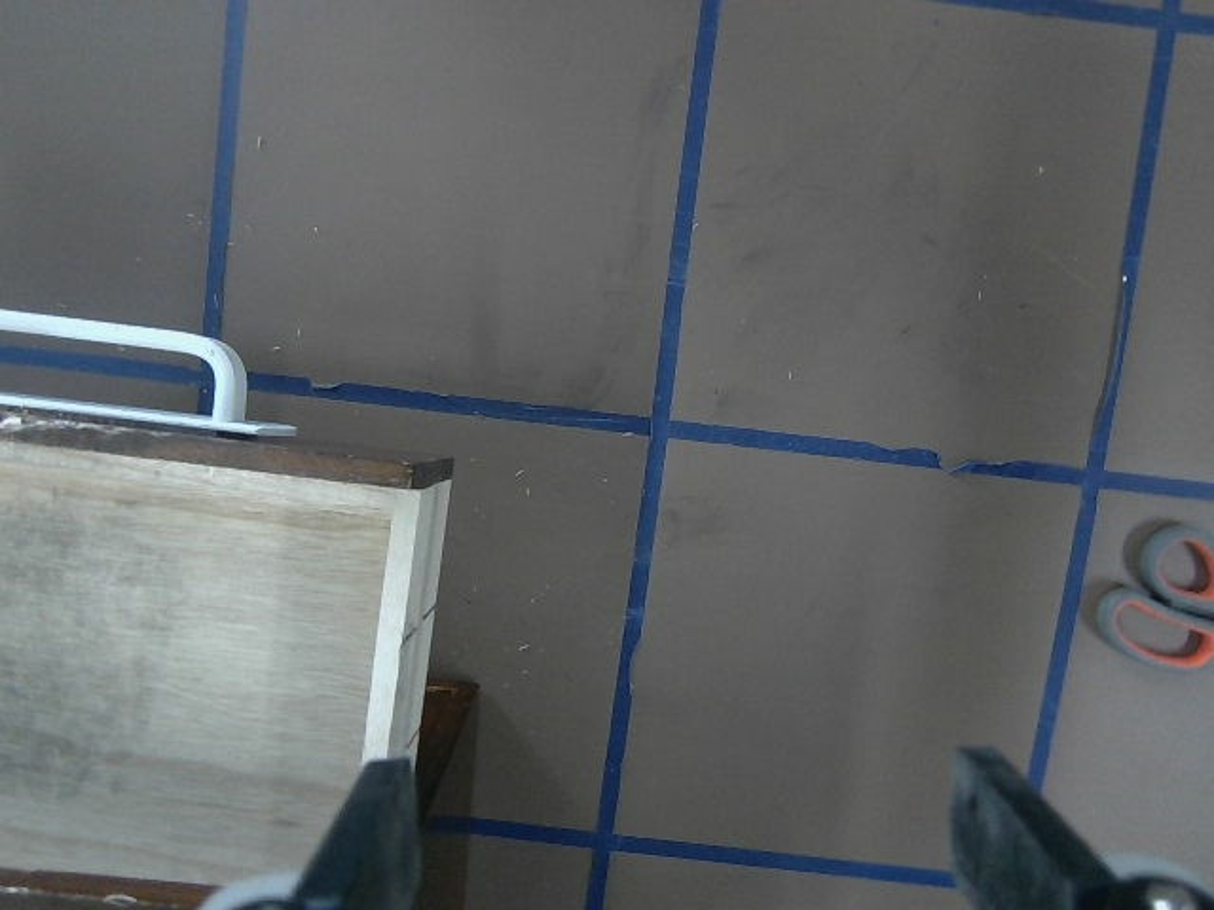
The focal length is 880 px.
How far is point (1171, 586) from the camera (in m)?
0.483
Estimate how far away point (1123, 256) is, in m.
0.467
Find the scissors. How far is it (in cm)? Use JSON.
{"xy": [1182, 607], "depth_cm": 48.8}
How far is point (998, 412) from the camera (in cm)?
47.7
